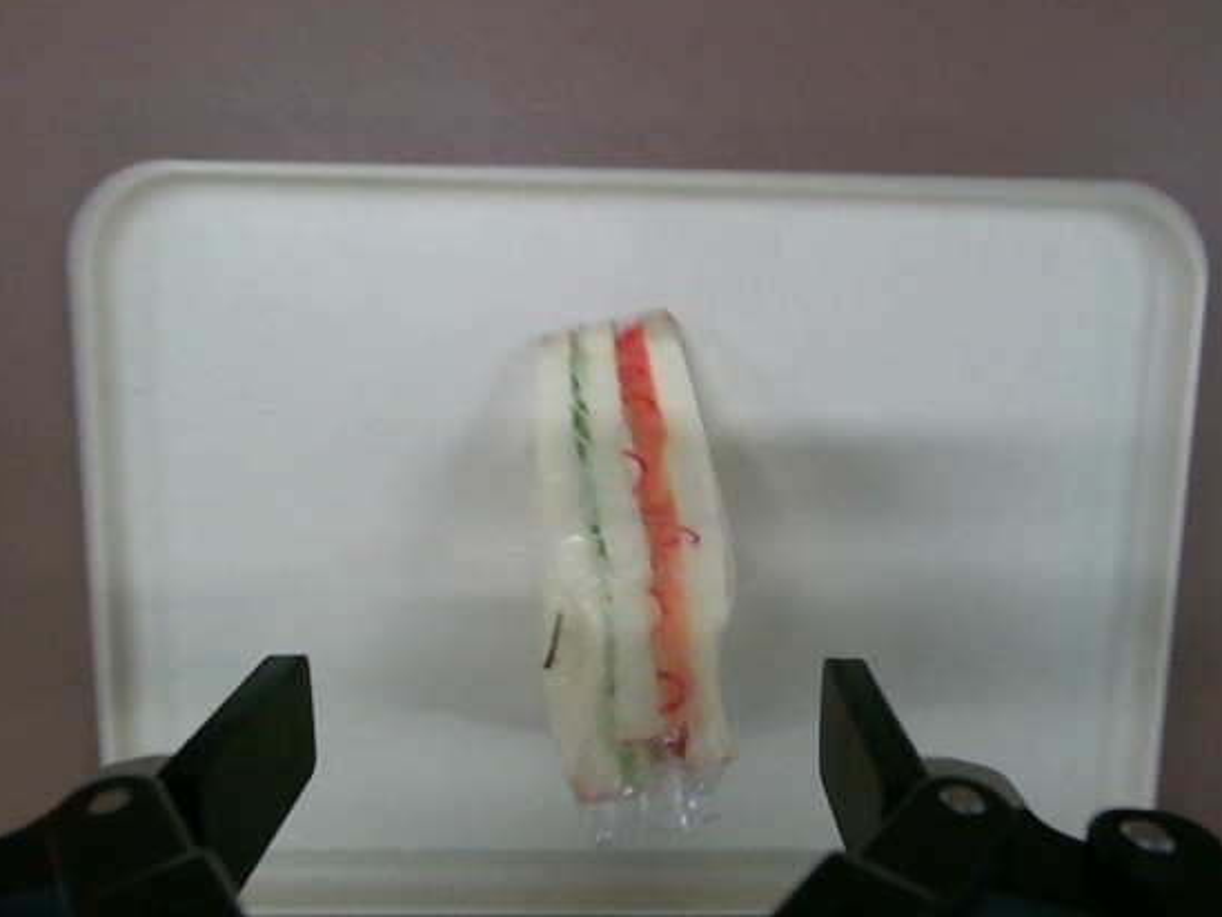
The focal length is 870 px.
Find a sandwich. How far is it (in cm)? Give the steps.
Pixel: (633, 561)
Edges: (541, 569), (730, 558)
Apparent size = √((730 − 541)² + (569 − 558)²) = 189 px
Real size ≈ 5.5 cm
Distance = focal length × real size ÷ apparent size = 870 × 5.5 ÷ 189 = 25.3 cm
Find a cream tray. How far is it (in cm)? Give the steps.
Pixel: (257, 406)
Edges: (87, 535), (1178, 545)
Apparent size = √((1178 − 87)² + (545 − 535)²) = 1091 px
Real size ≈ 39.1 cm
Distance = focal length × real size ÷ apparent size = 870 × 39.1 ÷ 1091 = 31.2 cm
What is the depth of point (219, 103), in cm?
28.7
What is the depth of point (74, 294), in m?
0.293
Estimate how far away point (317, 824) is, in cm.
31.5
